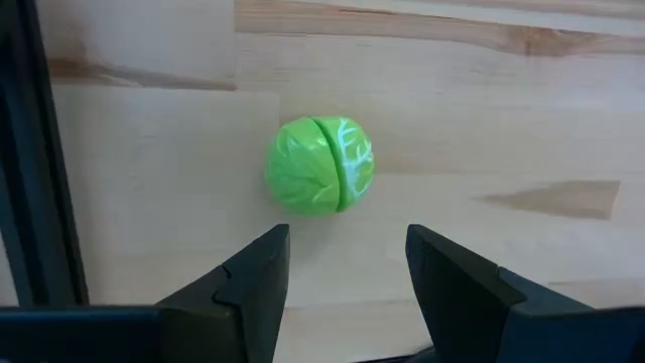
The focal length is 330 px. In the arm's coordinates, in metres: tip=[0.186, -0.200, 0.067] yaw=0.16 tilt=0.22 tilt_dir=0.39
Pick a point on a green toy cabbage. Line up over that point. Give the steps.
Green toy cabbage: at (319, 166)
Where the gripper would land: (326, 197)
Offset right in the picture ≈ -0.003 m
Offset up in the picture ≈ 0.015 m
Picture right, in the arm's axes = (cos(yaw), sin(yaw)) = (cos(0.16), sin(0.16)) = (0.987, 0.159)
Picture up, in the arm's axes = (-sin(yaw), cos(yaw)) = (-0.159, 0.987)
Move = offset right * picture right + offset up * picture up = -0.003 * (0.987, 0.159) + 0.015 * (-0.159, 0.987) = (-0.005, 0.014) m
New position = tip + move = (0.186, -0.200) + (-0.005, 0.014) = (0.181, -0.186) m
Length of the move = sqrt((-0.005)^2 + 0.014^2) = 0.015 m
Lined up already (within 0.02 m)? 0.015 < 0.02, so yes
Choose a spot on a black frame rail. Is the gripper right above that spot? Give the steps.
Black frame rail: at (30, 151)
Where the gripper would land: (326, 197)
Offset right in the picture ≈ -0.130 m
Offset up in the picture ≈ 0.022 m
Picture right, in the arm's axes = (cos(yaw), sin(yaw)) = (cos(0.16), sin(0.16)) = (0.987, 0.159)
Picture up, in the arm's axes = (-sin(yaw), cos(yaw)) = (-0.159, 0.987)
Move = offset right * picture right + offset up * picture up = -0.130 * (0.987, 0.159) + 0.022 * (-0.159, 0.987) = (-0.132, 0.001) m
New position = tip + move = (0.186, -0.200) + (-0.132, 0.001) = (0.054, -0.199) m
Length of the move = sqrt((-0.132)^2 + 0.001^2) = 0.132 m
Lined up (within 0.02 m)? 0.132 >= 0.02, so no
